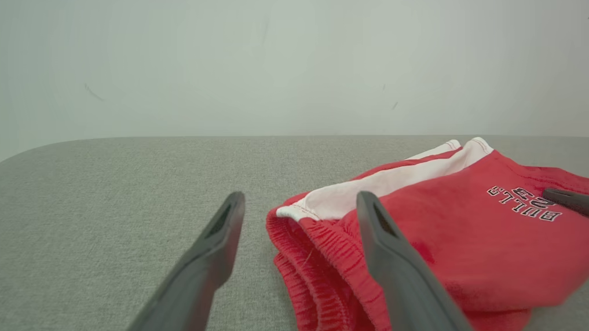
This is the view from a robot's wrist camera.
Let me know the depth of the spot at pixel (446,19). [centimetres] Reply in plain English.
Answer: The camera depth at the spot at pixel (446,19) is 49.4 centimetres.
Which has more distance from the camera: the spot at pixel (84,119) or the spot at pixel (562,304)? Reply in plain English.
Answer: Of the spot at pixel (562,304) and the spot at pixel (84,119), the one farther from the camera is the spot at pixel (84,119).
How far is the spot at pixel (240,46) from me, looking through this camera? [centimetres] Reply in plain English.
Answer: In camera coordinates, the spot at pixel (240,46) has a depth of 47.9 centimetres.
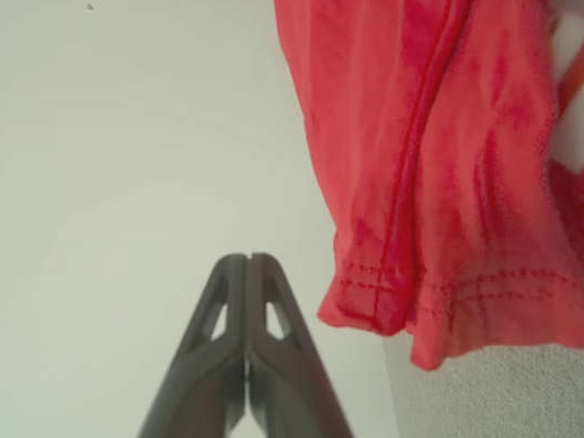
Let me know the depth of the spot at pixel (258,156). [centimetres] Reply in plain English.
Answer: The camera depth at the spot at pixel (258,156) is 57.5 centimetres.
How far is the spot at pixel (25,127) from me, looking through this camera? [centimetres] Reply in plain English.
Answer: In camera coordinates, the spot at pixel (25,127) has a depth of 53.2 centimetres.
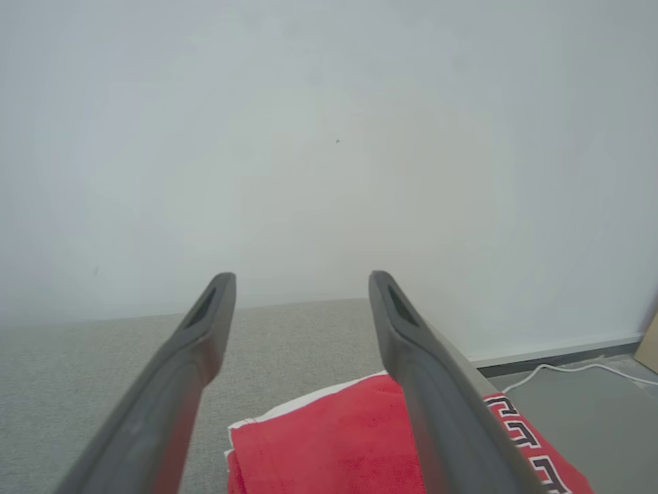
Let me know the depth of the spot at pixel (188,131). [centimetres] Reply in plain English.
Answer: The camera depth at the spot at pixel (188,131) is 44.9 centimetres.
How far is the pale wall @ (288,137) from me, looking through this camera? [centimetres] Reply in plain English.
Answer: In camera coordinates, the pale wall @ (288,137) has a depth of 48.6 centimetres.
